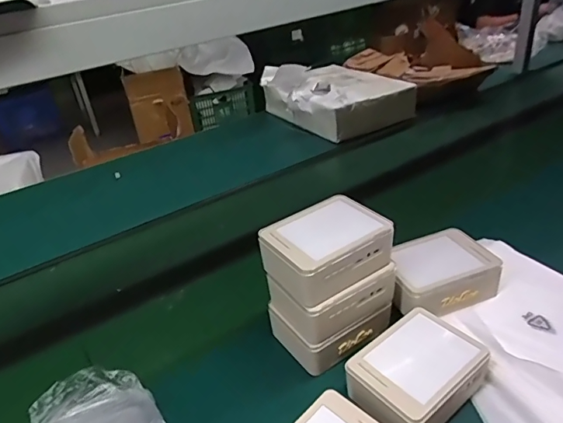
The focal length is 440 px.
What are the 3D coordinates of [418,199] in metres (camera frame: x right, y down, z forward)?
(0.417, -0.037, 1.366)

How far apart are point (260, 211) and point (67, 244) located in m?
0.419

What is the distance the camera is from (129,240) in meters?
0.899

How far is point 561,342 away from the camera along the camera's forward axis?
55.3cm

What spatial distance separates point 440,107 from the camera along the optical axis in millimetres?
1247

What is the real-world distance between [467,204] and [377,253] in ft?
3.104

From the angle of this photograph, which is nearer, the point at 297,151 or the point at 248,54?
the point at 297,151

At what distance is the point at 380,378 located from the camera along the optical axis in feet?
1.617

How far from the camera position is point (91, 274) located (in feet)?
2.881

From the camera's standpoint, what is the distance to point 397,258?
66.9 centimetres

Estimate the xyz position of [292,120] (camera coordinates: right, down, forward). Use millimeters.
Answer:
(32, -272, 1323)

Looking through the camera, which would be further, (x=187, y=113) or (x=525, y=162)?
(x=187, y=113)

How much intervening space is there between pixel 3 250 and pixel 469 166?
3.679 ft

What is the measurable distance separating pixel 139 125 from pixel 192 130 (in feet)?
1.042

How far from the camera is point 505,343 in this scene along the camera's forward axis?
54.4 centimetres

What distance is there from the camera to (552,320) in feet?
1.901

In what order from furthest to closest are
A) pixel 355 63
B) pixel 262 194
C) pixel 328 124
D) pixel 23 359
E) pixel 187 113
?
pixel 187 113 → pixel 355 63 → pixel 328 124 → pixel 262 194 → pixel 23 359

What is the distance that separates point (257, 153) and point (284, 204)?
328 mm

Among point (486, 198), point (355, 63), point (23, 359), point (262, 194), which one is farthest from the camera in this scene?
point (355, 63)

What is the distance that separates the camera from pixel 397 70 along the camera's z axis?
57.71 inches

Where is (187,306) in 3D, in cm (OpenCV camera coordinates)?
(-15.6, 15.7, 72.8)

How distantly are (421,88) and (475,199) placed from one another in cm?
38.1
